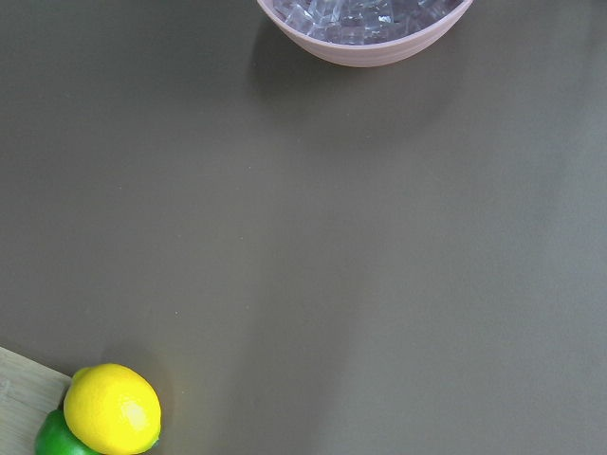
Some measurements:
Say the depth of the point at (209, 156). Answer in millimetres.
435 millimetres or so.

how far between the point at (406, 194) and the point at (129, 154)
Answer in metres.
Around 0.281 metres, point to point.

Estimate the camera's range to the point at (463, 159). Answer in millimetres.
Approximately 390 millimetres.

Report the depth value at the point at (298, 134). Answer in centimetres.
Roughly 42.1 centimetres from the viewpoint.

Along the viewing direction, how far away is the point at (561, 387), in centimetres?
35.3 centimetres.

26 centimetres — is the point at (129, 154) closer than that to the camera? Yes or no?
no

